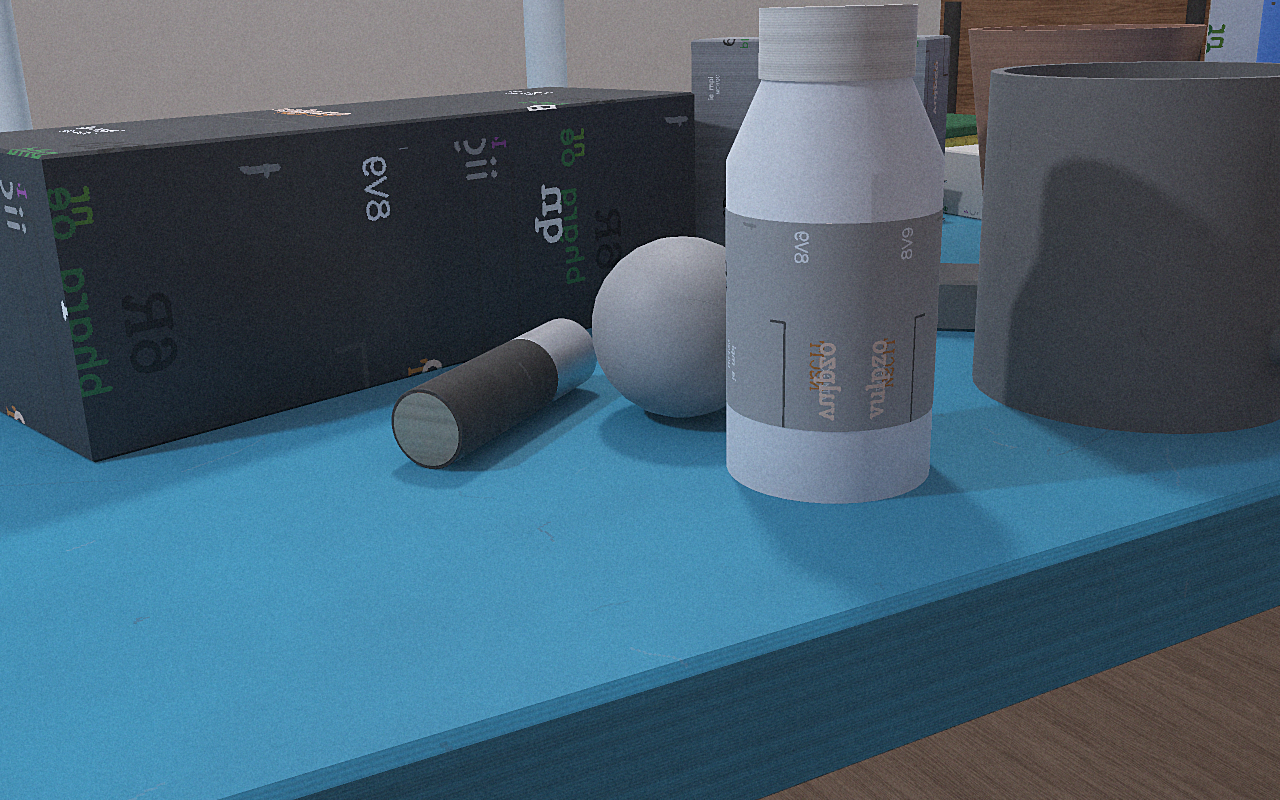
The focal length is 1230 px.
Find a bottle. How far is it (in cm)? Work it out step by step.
Pixel: (833, 260)
Edge pixels: (726, 254), (940, 254)
Size in the image = 940 − 726 = 214 px
Real size ≈ 4.1 cm
Distance from the camera = focal length × real size / size in the image = 1230 × 4.1 / 214 = 23.6 cm
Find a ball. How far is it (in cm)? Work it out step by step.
Pixel: (665, 327)
Edge pixels: (658, 239), (659, 413)
Size in the image = √((659 − 658)² + (413 − 239)²) = 174 px
Real size ≈ 4.0 cm
Distance from the camera = focal length × real size / size in the image = 1230 × 4.0 / 174 = 28.3 cm
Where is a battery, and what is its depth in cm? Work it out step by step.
Pixel: (491, 393)
Edge pixels: (478, 357), (512, 426)
Size in the image = √((512 − 478)² + (426 − 357)²) = 77 px
Real size ≈ 1.7 cm
Distance from the camera = focal length × real size / size in the image = 1230 × 1.7 / 77 = 27.2 cm
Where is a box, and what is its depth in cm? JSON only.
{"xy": [312, 249], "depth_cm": 30.3}
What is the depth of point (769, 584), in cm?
20.9
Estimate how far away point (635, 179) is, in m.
0.38
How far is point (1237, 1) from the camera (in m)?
0.39
